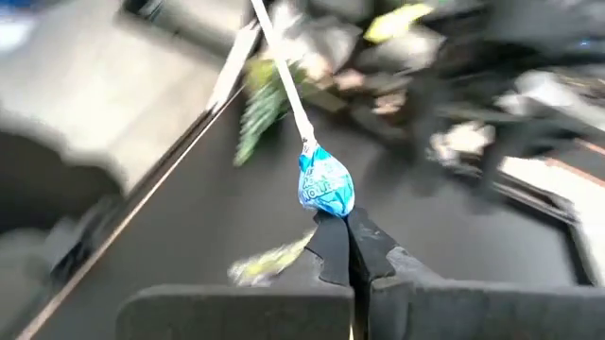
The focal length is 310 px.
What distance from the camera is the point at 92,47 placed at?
5.405 ft

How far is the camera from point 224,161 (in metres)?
0.473

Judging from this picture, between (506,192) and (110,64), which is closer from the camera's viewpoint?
(506,192)

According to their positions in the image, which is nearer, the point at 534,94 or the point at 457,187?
the point at 534,94

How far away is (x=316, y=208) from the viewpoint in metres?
0.101

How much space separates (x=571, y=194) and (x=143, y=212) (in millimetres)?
844

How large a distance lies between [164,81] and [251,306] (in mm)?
1863

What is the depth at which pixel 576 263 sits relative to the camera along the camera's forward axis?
0.569 meters

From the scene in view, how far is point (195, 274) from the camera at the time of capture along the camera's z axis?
360 mm

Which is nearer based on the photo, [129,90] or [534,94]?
[534,94]

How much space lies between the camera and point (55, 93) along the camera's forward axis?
1.421 metres

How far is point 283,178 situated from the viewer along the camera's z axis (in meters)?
0.487

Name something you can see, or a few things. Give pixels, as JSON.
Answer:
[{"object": "white stick", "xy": [279, 65]}]

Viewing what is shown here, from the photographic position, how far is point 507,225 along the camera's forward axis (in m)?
0.578

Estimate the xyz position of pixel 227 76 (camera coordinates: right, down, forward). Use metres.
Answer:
(-0.137, -0.165, 0.530)

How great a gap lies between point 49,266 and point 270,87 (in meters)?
0.370

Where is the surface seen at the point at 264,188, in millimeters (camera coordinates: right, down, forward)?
(-64, 26, 465)

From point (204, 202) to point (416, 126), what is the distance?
30.1 centimetres
